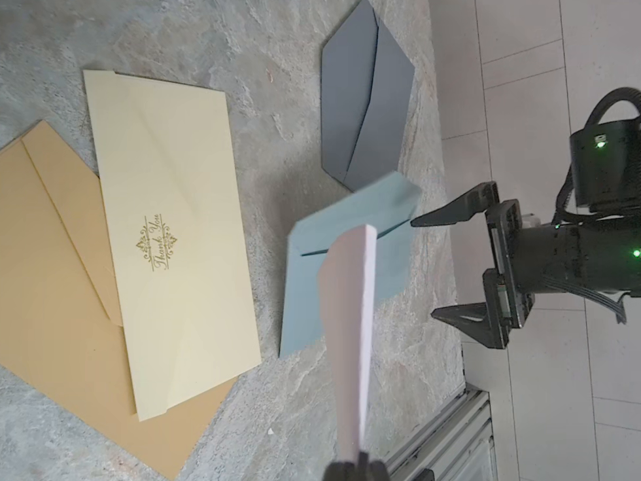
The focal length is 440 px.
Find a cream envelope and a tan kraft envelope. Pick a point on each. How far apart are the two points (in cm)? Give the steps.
Cream envelope: pixel (162, 125), depth ≈ 32.0 cm
Tan kraft envelope: pixel (0, 256), depth ≈ 24.4 cm
Difference in the image plane ≈ 10.1 cm
Depth difference = 32.0 − 24.4 = 7.6 cm
Straight-line distance = √(difference in the image plane² + depth difference²) = √(10.1² + 7.6²) = 12.6 cm
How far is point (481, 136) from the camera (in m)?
0.711
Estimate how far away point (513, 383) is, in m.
0.731
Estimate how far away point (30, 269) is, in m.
0.254
